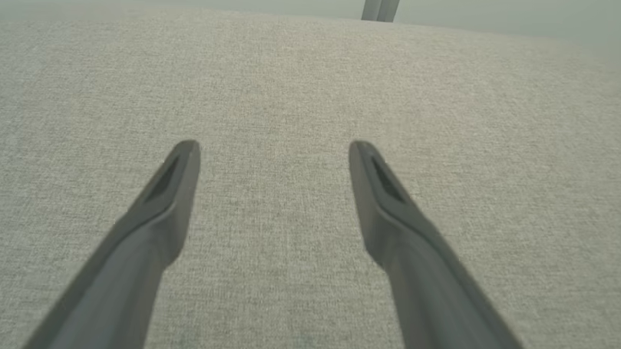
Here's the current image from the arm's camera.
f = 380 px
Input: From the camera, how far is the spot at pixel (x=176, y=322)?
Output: 159 mm
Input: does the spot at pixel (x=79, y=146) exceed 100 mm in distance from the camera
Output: yes
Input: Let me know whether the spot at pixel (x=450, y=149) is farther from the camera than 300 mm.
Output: no
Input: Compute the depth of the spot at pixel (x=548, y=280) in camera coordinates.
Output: 201 mm
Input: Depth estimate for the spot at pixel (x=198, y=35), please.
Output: 327 mm
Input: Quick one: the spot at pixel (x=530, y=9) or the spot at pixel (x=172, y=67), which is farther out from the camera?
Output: the spot at pixel (x=530, y=9)
